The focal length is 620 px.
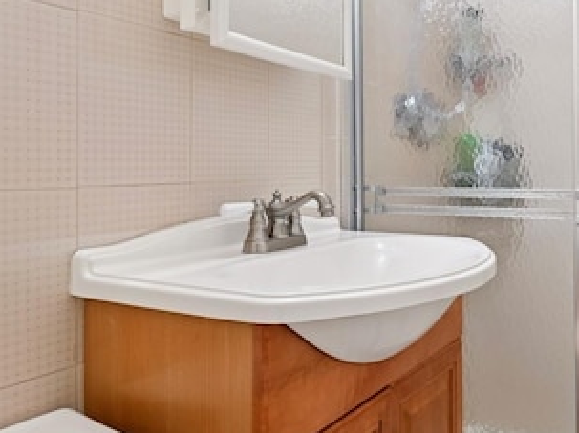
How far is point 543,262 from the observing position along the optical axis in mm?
1421

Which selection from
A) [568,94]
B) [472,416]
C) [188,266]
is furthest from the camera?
[472,416]

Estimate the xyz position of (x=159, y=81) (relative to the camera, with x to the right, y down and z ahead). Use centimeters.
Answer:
(-23, -25, 117)

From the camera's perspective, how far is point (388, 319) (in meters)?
0.90

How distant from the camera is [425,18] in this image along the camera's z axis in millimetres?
1563

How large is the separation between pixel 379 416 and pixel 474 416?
663 mm

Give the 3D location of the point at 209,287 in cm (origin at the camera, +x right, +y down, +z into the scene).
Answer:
(-10, 9, 88)

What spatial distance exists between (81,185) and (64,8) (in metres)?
0.28

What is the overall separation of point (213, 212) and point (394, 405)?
20.8 inches

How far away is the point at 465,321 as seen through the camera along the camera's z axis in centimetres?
158

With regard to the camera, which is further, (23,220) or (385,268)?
(385,268)

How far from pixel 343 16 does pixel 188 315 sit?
990 millimetres

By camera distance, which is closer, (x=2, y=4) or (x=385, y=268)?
(x=2, y=4)

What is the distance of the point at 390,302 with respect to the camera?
32.8 inches

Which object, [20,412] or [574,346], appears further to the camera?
[574,346]

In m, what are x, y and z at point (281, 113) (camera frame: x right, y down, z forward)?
(-0.01, -0.25, 1.50)

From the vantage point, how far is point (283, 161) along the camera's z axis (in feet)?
5.00

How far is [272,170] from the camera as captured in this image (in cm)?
149

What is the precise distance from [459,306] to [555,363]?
0.31 m

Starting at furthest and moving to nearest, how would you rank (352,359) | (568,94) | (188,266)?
(568,94)
(188,266)
(352,359)

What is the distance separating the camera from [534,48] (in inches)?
54.1

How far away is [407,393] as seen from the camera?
1117 mm

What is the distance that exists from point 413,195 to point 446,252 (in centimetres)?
40
